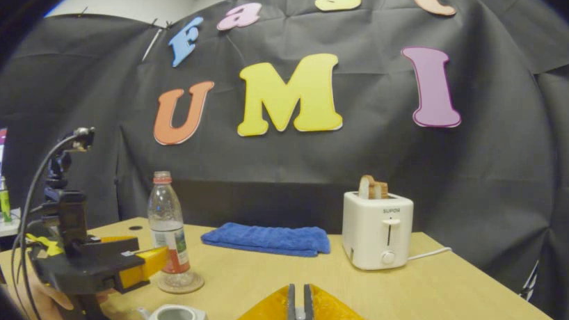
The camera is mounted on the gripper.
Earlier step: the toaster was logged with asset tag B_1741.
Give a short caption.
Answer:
A tabletop with a toaster, a plastic bottle and a folded cloth in front of a black backdrop with colorful letters.
The spot at pixel [282, 184] is further than the spot at pixel [193, 300] by how much? (Unit: m)
Answer:
0.455
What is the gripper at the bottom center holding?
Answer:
Nothing that can be seen
How far does the camera sit from the spot at pixel [198, 197]? (Unit: m)
Answer:
0.840
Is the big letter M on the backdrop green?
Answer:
No, it's yellow
Which is more close to camera, the spot at pixel [302, 41] or the towel @ [266, 238]?
Answer:
towel @ [266, 238]
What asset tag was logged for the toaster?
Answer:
The toaster's asset tag was logged as B_1741.
